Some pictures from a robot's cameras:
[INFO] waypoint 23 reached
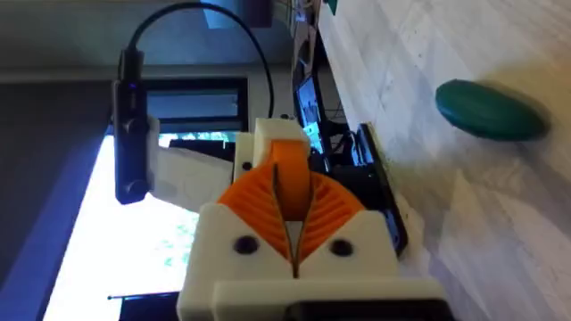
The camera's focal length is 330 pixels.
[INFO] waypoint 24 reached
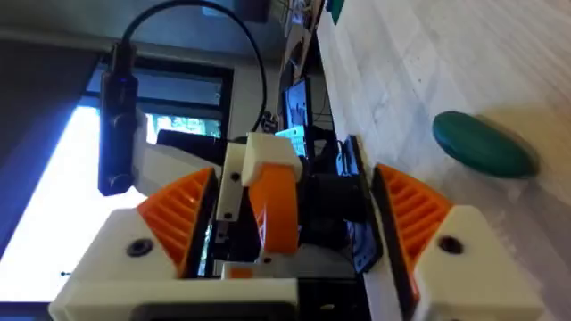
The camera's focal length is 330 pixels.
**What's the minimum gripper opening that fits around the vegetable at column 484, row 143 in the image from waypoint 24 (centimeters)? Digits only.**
3.0

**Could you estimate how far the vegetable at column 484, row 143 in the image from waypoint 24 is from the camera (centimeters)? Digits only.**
21.5

